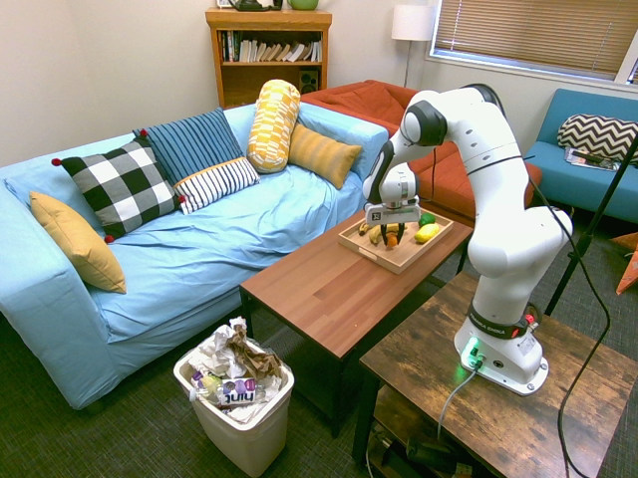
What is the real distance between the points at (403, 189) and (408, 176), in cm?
4.5
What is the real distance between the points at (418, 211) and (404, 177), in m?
0.209
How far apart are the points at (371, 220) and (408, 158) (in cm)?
36.4
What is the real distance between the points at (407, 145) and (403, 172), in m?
0.194
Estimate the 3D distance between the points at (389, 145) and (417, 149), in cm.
8.4
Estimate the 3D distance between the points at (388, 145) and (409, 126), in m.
0.092
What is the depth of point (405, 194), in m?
1.259
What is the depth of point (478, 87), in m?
0.893
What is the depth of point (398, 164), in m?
1.132
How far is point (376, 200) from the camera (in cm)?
124.9
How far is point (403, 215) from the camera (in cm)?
142.6
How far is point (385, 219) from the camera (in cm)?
143.1
